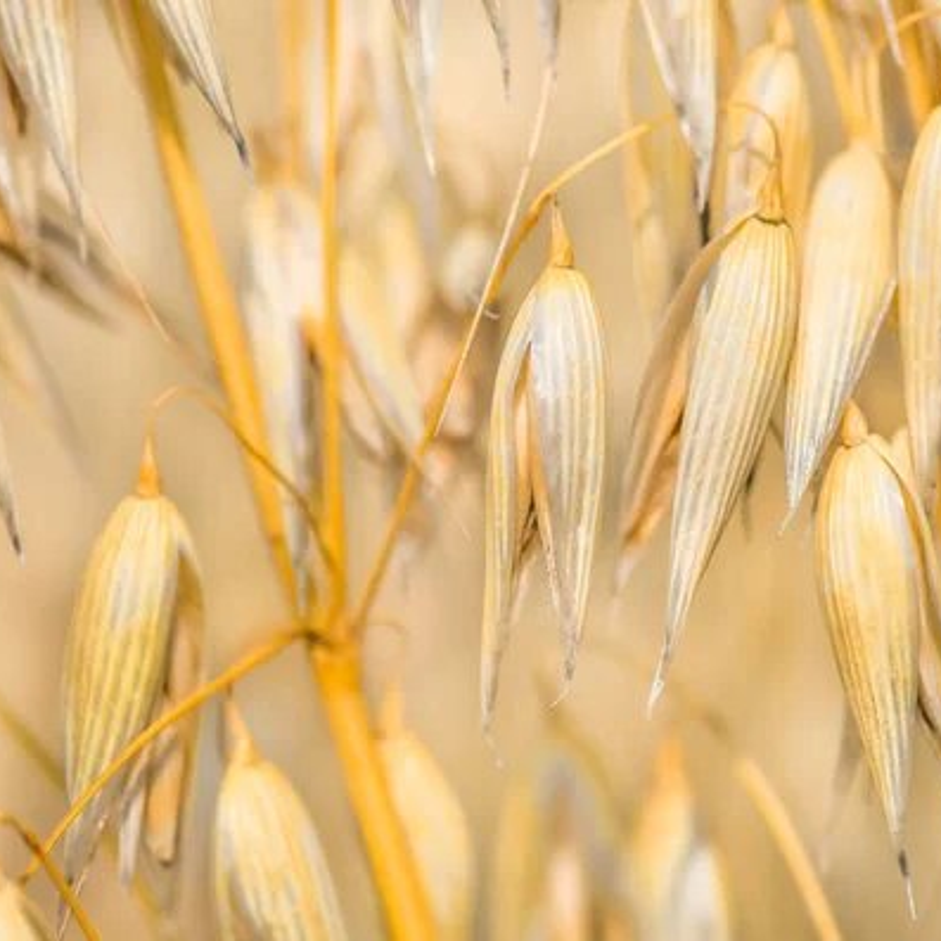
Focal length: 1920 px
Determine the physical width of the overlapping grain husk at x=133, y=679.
7 millimeters.

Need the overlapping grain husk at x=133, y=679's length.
22 millimeters.

